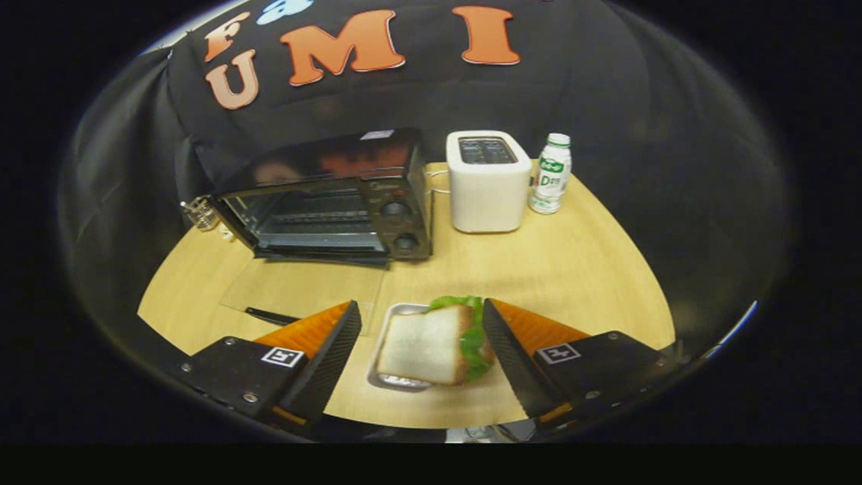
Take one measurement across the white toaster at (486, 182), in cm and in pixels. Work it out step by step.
Real span ≈ 12.1 cm
Edges: (449, 182), (531, 182)
Span in pixels = 531 - 449 = 82 px
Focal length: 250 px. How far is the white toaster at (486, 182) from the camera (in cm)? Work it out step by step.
Distance from the camera = focal length × real span / span in pixels = 250 × 12.1 / 82 = 36.9 cm
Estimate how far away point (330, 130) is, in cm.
72.1
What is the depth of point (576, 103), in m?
0.562
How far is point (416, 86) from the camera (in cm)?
59.5
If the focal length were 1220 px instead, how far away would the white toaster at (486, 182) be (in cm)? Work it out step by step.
Distance from the camera = focal length × real span / span in pixels = 1220 × 12.1 / 82 = 180.0 cm
